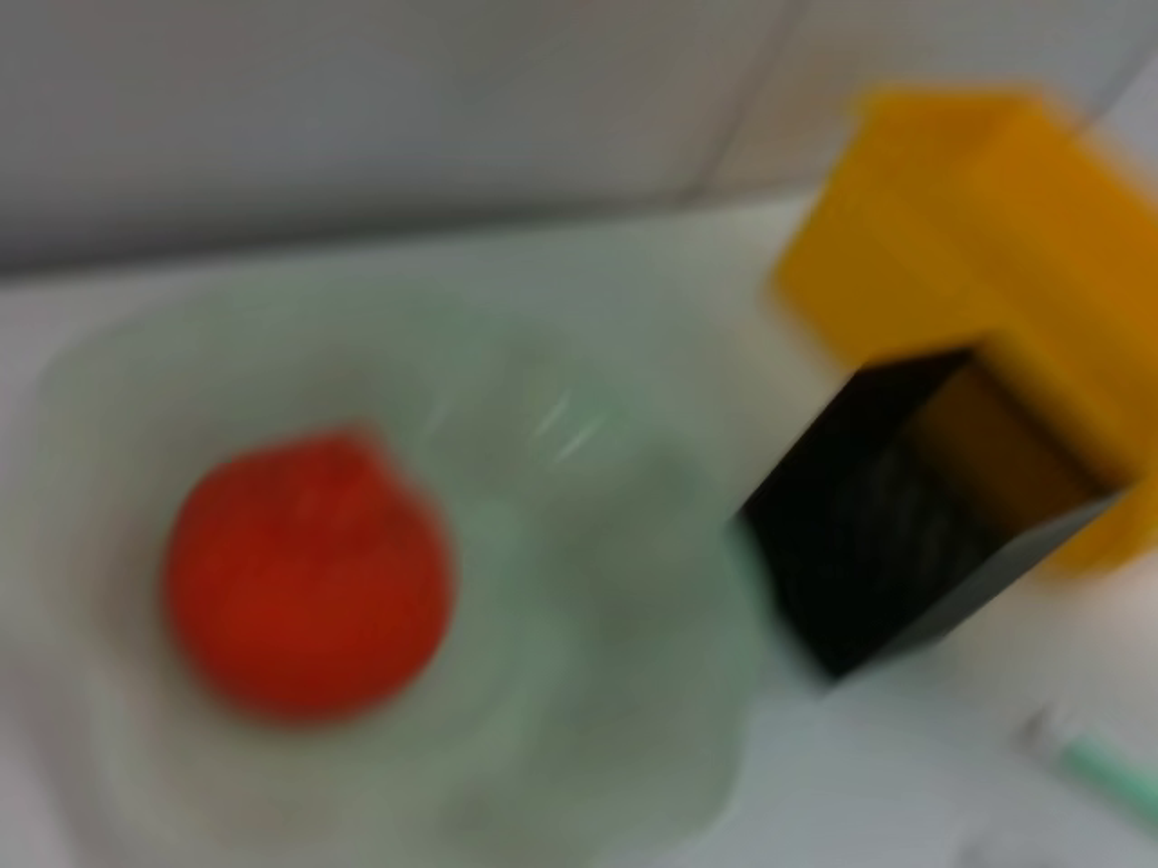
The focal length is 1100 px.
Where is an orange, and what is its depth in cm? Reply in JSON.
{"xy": [303, 572], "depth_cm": 27.9}
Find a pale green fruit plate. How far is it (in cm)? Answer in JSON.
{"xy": [661, 615], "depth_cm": 36.1}
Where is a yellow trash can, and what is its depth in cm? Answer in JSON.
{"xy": [977, 235], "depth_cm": 45.6}
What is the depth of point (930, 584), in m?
0.352
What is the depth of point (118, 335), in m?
0.355
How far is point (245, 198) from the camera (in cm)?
42.5
